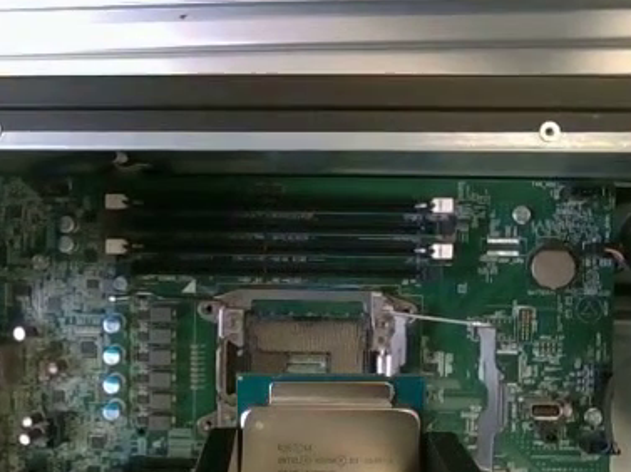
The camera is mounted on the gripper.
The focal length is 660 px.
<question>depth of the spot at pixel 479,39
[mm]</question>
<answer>Around 335 millimeters.</answer>
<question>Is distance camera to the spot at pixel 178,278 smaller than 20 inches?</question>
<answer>yes</answer>
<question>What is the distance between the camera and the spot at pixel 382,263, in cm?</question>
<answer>Close to 31 centimeters.</answer>
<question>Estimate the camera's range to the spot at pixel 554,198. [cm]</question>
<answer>The spot at pixel 554,198 sits about 32 centimeters away.</answer>
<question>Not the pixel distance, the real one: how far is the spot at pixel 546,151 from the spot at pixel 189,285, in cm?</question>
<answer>Approximately 19 centimeters.</answer>
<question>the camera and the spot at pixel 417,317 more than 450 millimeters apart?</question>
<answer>no</answer>
